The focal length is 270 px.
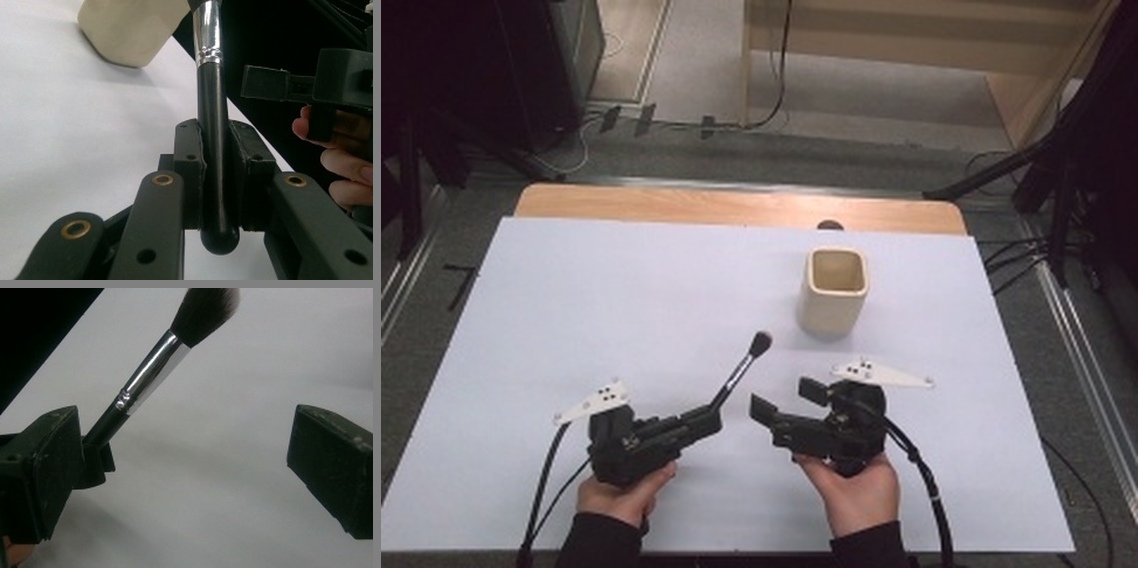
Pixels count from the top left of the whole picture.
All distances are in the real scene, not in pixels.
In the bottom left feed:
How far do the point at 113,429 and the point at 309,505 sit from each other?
0.13 m

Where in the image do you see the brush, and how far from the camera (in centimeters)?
(164,357), 12.7 centimeters

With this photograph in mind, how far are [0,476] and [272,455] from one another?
18.3cm

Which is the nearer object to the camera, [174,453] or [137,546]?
[137,546]

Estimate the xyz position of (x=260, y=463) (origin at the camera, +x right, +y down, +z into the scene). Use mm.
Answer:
(55, 27, 208)

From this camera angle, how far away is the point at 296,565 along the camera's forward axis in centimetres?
16.5

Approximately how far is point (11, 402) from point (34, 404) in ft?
0.25

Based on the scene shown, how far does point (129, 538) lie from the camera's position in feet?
0.72

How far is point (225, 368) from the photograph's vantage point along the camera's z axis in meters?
0.28

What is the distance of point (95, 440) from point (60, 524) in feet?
0.54

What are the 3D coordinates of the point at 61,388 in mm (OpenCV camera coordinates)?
(-192, -61, 399)

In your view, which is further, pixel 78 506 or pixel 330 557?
pixel 78 506

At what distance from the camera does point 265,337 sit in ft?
0.91

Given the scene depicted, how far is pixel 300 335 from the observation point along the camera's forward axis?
26.0cm

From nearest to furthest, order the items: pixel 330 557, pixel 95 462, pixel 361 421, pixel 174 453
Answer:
pixel 95 462 → pixel 330 557 → pixel 361 421 → pixel 174 453

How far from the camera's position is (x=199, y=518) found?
0.20m

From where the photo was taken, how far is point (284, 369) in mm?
246

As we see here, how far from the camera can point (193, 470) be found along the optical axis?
0.752 ft
